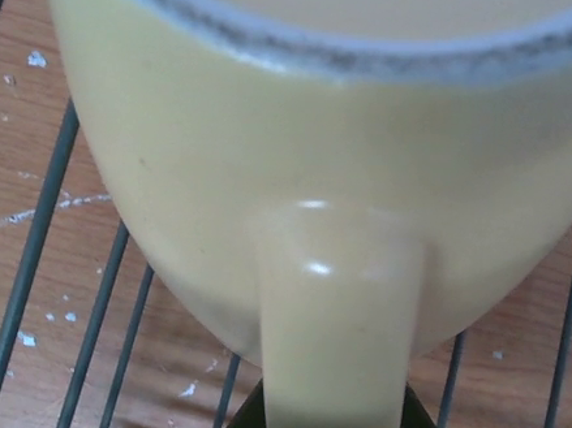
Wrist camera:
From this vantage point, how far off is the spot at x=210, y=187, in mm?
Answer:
62
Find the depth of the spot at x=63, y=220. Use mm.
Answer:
171
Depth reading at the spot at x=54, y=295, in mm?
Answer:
169
